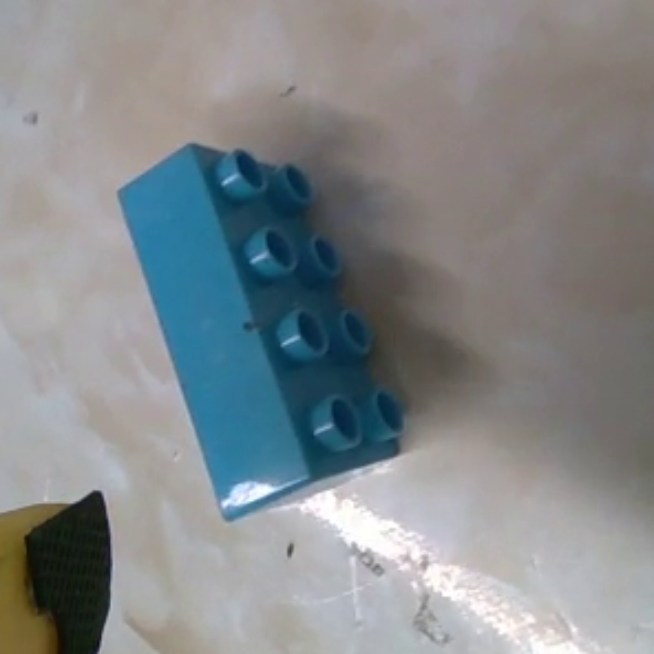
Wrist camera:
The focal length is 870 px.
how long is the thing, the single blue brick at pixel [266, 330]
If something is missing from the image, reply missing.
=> 2.5 inches.
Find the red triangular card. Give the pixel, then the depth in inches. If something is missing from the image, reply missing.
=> missing
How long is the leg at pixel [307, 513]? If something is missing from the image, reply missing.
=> missing
